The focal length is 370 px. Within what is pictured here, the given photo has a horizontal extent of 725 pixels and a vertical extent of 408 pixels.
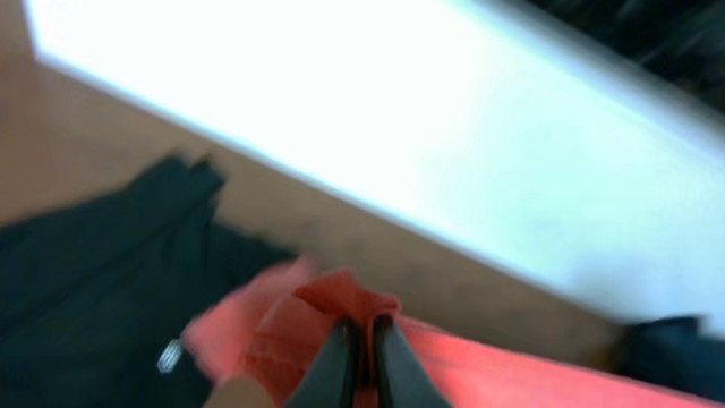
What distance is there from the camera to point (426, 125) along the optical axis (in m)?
0.557

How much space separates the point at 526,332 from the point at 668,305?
332mm

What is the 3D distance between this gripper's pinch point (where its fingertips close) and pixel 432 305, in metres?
0.537

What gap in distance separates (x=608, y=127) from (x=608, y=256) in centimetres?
28.1

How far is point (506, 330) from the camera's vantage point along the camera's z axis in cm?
63.5

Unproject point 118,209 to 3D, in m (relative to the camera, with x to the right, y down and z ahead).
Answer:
(-0.328, 0.006, 0.485)

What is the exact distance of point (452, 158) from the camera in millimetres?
588

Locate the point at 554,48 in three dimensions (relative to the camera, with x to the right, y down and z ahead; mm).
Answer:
(237, -195, 457)

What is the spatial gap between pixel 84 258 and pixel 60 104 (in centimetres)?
28.6

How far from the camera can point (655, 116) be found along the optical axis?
0.490m

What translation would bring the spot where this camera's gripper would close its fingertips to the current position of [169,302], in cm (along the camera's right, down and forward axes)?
(-23.5, 8.4, 34.4)

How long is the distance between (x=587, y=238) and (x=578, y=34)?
36.1 centimetres

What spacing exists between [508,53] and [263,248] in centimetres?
42.4

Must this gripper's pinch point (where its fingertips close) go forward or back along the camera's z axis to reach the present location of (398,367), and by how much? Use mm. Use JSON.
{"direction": "back", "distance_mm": 30}

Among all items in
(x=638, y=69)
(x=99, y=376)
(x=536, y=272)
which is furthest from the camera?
(x=536, y=272)

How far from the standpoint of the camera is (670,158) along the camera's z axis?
524 mm

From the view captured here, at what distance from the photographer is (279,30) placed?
0.500 meters

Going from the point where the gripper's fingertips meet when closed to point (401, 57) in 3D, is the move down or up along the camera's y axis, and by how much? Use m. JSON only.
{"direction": "up", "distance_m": 0.232}

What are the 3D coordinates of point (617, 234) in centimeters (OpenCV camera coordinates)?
(43.6, 5.1, 63.0)

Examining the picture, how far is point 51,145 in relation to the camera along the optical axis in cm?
51.0

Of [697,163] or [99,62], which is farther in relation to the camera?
[99,62]

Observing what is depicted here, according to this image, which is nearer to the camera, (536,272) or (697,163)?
(697,163)

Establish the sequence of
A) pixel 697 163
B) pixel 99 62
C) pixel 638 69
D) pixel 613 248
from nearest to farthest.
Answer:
1. pixel 638 69
2. pixel 697 163
3. pixel 99 62
4. pixel 613 248

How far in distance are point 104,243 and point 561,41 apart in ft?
2.026

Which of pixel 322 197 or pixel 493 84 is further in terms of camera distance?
pixel 322 197

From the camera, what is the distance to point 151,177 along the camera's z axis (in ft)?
1.750

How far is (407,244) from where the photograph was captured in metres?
0.667
